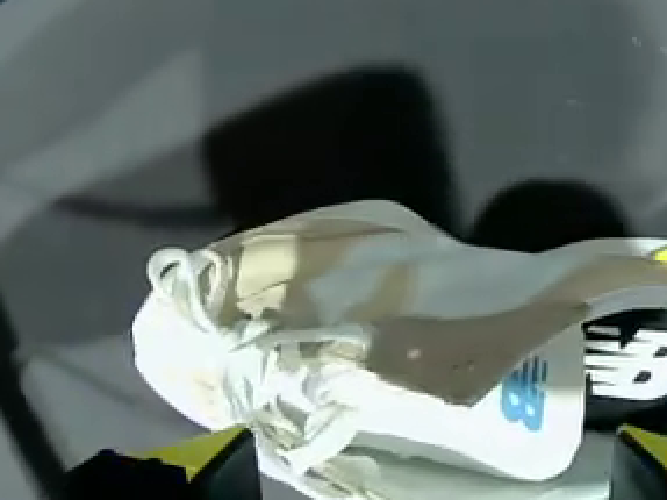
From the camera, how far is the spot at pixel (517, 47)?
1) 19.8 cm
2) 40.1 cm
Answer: 1
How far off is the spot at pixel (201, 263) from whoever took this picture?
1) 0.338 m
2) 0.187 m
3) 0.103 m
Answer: 2
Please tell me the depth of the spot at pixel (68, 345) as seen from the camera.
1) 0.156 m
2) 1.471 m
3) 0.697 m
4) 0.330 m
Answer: 4
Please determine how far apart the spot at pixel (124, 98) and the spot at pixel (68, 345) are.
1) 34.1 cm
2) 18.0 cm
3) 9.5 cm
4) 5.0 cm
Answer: 2
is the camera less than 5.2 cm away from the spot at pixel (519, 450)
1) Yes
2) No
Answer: 2
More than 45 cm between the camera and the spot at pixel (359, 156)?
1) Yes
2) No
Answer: 2
